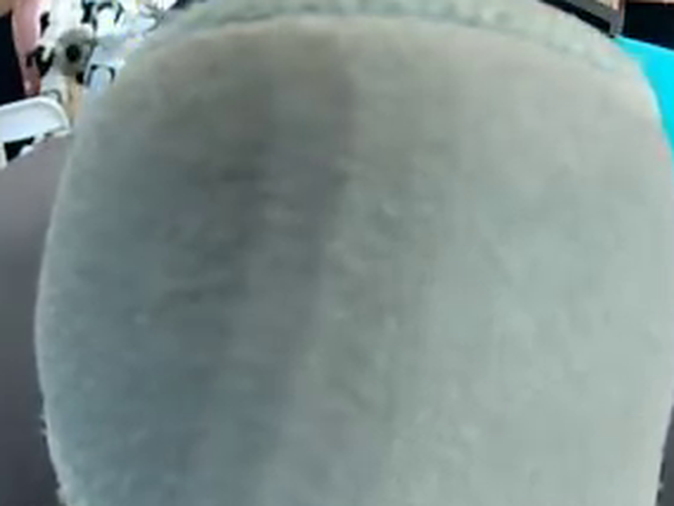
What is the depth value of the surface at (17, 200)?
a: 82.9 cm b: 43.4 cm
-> b
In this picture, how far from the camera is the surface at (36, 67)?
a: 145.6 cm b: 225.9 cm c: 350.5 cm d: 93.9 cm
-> c
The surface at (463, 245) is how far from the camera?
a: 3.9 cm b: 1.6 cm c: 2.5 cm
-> a
